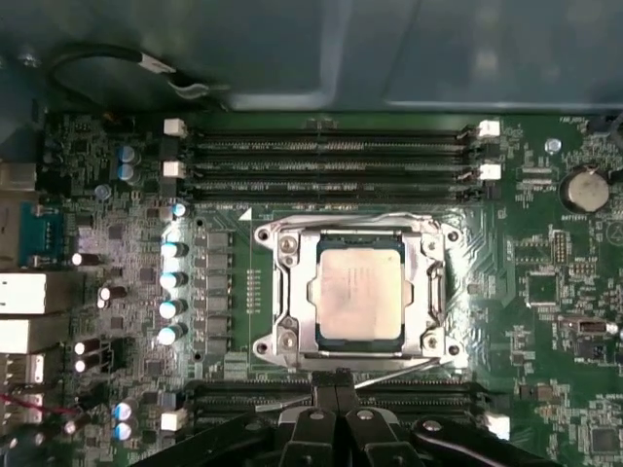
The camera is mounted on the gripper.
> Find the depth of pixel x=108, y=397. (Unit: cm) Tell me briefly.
Pixel x=108, y=397 sits 18.8 centimeters from the camera.
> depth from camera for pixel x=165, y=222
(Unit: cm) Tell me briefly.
The estimated depth of pixel x=165, y=222 from the camera is 19.2 centimeters.
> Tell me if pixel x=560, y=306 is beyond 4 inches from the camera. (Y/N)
Y
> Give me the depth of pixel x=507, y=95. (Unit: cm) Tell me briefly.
Looking through the camera, pixel x=507, y=95 is about 17.9 centimeters away.
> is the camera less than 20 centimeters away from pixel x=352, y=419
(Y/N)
Y
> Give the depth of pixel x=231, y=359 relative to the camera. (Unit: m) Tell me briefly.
The estimated depth of pixel x=231, y=359 from the camera is 0.189 meters.
